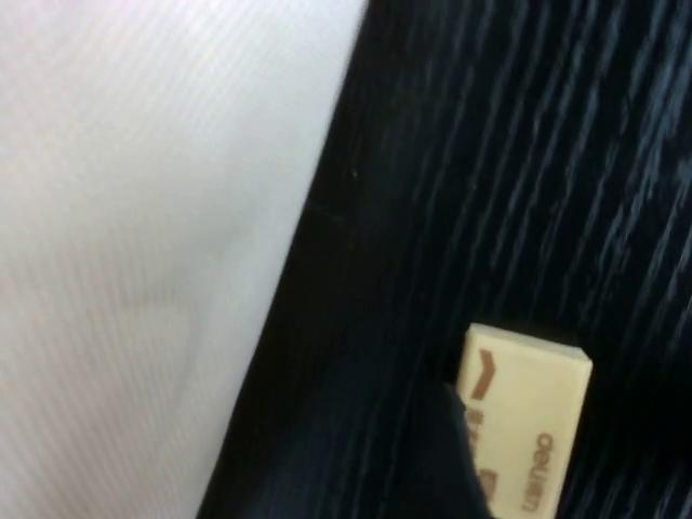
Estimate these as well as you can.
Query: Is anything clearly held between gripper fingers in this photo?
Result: No, nothing can clearly be seen held between gripper fingers.
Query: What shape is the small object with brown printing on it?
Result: It is a rectangular block with flat sides and straight edges.
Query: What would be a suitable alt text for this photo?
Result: A cream block with brown printing lies on a dark, streaked surface beside a blurry whitish area.
Query: Measure how far the eraser seen at (528, 431) and the spot at (440, 251) are from each other. (in mm) A rough figure will do.
Result: Approximately 33 mm.
